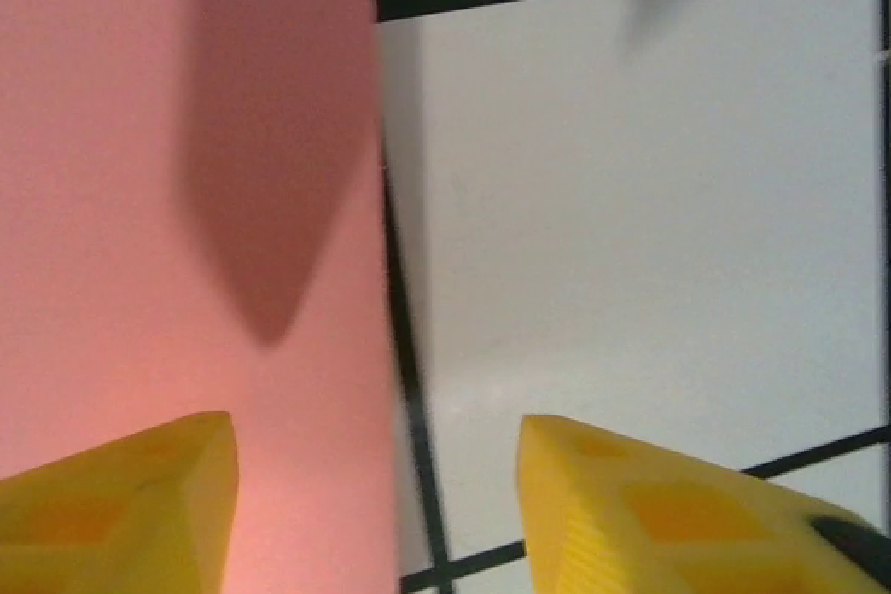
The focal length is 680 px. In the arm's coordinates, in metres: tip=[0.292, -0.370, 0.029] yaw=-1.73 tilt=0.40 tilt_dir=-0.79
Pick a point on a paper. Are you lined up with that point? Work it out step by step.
Paper: at (75, 130)
Spot straight below the gripper: (344, 388)
Offset right in the image ≈ -0.040 m
Offset up in the image ≈ 0.043 m
Image right, in the arm's axes = (cos(yaw), sin(yaw)) = (cos(-1.73), sin(-1.73)) = (-0.159, -0.987)
Image up, in the arm's axes = (-sin(yaw), cos(yaw)) = (0.987, -0.159)
Move = offset right × image right + offset up × image up = -0.040 × (-0.159, -0.987) + 0.043 × (0.987, -0.159) = (0.049, 0.033) m
New position = tip + move = (0.292, -0.370) + (0.049, 0.033) = (0.341, -0.337) m
Length of the move = √(0.049² + 0.033²) = 0.059 m
Lined up (within 0.02 m)? 0.059 ≥ 0.02, so no
